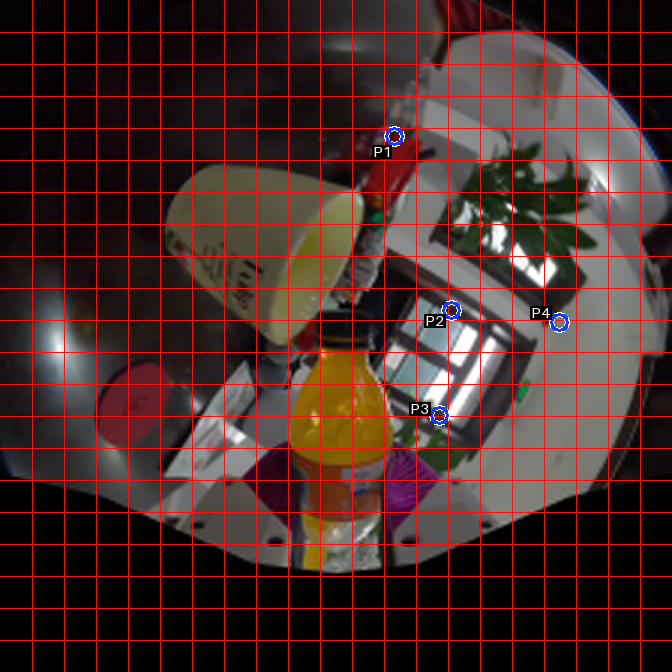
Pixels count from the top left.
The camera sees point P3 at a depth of 4.19 metres.
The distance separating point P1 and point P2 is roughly 4.14 metres.
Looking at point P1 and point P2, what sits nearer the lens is point P1.
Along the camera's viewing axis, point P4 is 3.31 metres out.
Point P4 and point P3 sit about 2.80 metres from each other.
